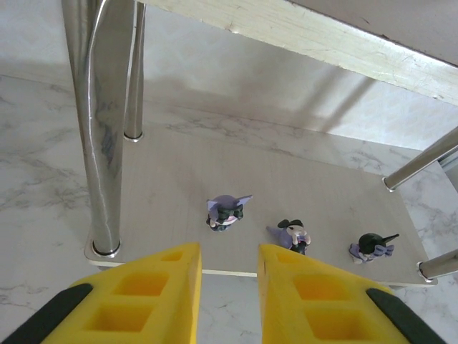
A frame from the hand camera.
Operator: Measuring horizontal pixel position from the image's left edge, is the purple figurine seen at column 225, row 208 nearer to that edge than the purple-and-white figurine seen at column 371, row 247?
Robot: yes
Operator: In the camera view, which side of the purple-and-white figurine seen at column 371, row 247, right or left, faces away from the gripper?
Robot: right
